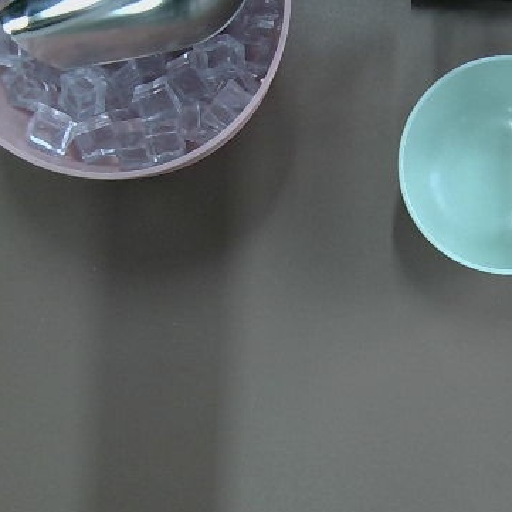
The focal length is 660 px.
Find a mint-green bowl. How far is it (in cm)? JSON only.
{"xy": [509, 151], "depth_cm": 45.0}
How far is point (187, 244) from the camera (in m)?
0.453
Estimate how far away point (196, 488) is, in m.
0.445
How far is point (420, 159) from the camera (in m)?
0.430
